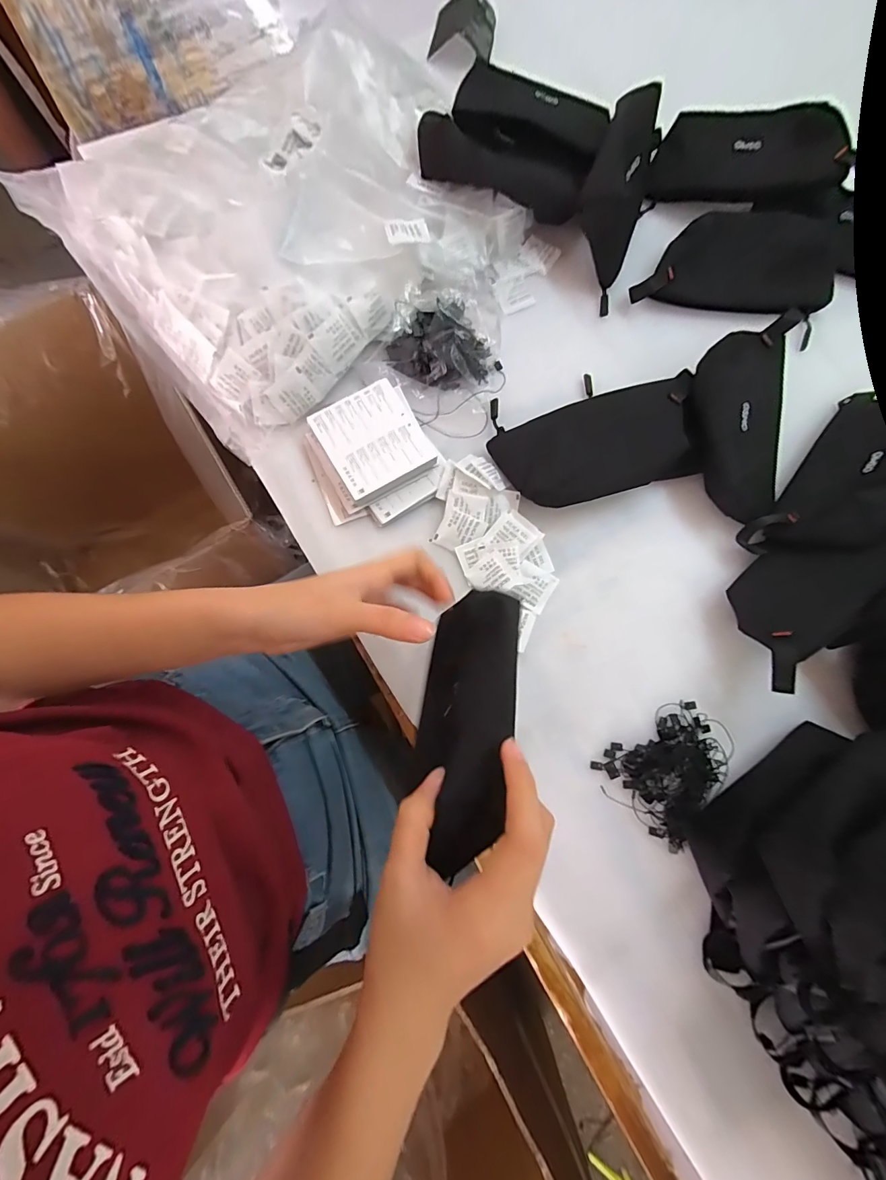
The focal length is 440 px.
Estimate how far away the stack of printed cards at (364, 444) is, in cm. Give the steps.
Endpoints: (322, 467), (415, 416)
Physical size ≈ 10.4 cm
Size in pixels = √((415 − 322)² + (467 − 416)²) = 106 px
Distance = focal length × physical size / size in pixels = 440 × 10.4 / 106 = 43.2 cm
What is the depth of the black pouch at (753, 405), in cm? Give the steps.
Endpoints: (778, 317), (745, 525)
Physical size ≈ 20.5 cm
Size in pixels = √((778 − 745)² + (525 − 317)²) = 211 px
Distance = focal length × physical size / size in pixels = 440 × 20.5 / 211 = 42.7 cm
